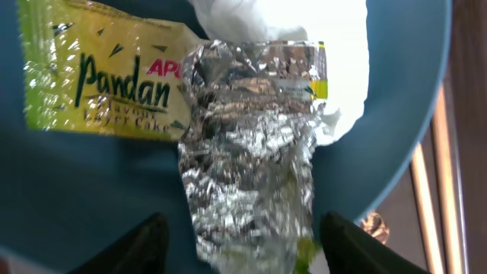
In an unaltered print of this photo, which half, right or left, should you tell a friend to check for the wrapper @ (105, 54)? left
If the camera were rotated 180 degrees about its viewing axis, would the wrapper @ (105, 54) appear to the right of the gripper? yes
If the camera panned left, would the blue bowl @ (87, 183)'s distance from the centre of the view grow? no
